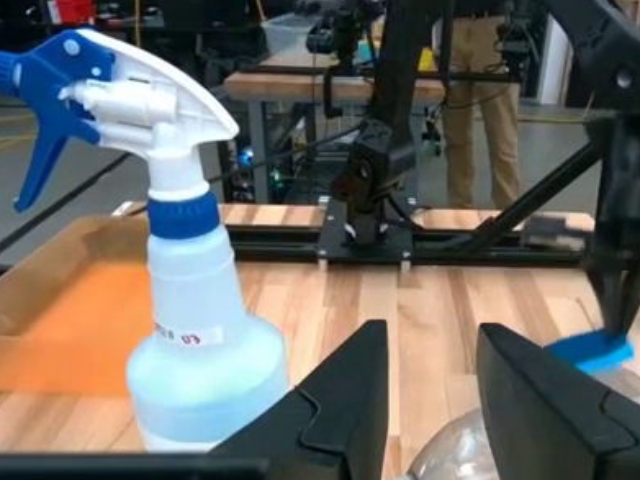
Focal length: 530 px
Tell me how the hand must move, in its own frame, to be at the sponge at x=593, y=349.
A) right: 15.8 cm, down: 16.8 cm, forward: 29.2 cm
B) right: 15.8 cm, up: 16.8 cm, forward: 29.2 cm
C) left: 15.8 cm, down: 16.8 cm, forward: 29.2 cm
D) left: 15.8 cm, up: 16.8 cm, forward: 29.2 cm
Answer:
A)
Measure how far the spray bottle at x=182, y=298 is from the gripper's fingertips.
A) 18.5 cm
B) 33.6 cm
Answer:
A)
